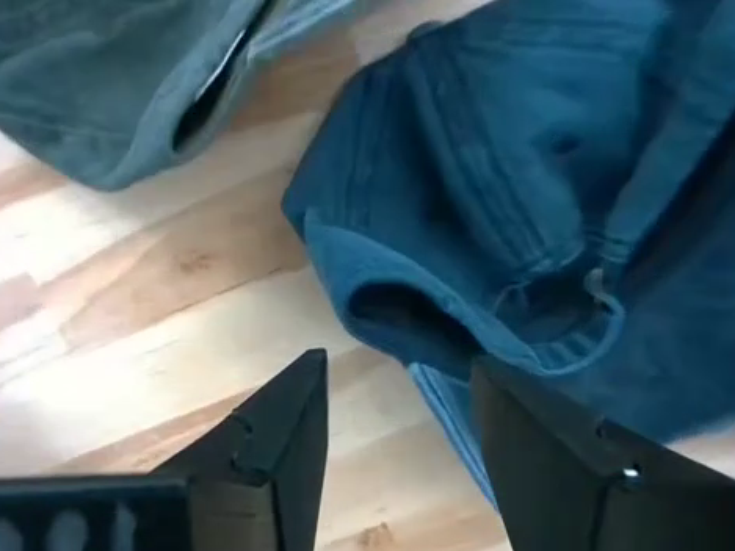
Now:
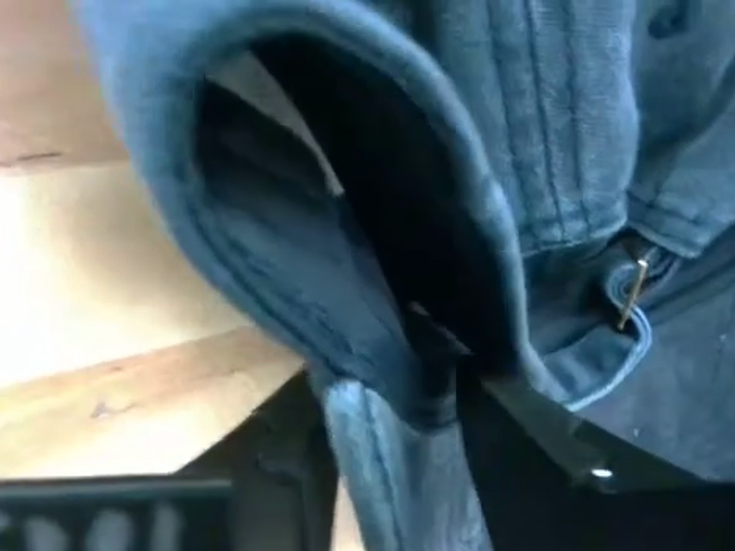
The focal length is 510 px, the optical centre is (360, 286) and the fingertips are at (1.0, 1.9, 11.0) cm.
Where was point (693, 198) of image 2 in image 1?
[615, 229]
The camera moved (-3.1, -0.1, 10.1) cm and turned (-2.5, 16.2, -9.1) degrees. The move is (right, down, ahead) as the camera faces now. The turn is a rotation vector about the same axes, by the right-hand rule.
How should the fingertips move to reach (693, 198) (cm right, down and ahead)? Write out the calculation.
Same point in image 1: (615, 229)
Lens distortion: small
Without the rotation = (615, 229) rotated by (2.5, -16.2, 9.1) degrees = (461, 239)
Disparity in x = 461 - 693 = -232 px
Pixels from centre = 461 - 360 = 101 px
Depth = (focal length * move right - pixels from centre * move ahead) / disparity = (510 * (-3.1) - 101 * 10.1) / (-232) = (-1581 - 1020.1) / (-232) = -2601.1 / (-232) = 11.2 cm
Right of the camera = (x - centre x) * depth / focal length = (693 - 360) * 11.2 / 510 = 7.3 cm
Down from the camera = (y - centre y) * depth / focal length = (198 - 286) * 11.2 / 510 = -1.9 cm
Offset = (right, down, depth) - fingertips = (7.3, -1.9, 11.2) - (1.0, 1.9, 11.0) = (6.3, -3.8, 0.2) cm
Would the fingertips close on that exact spot? no
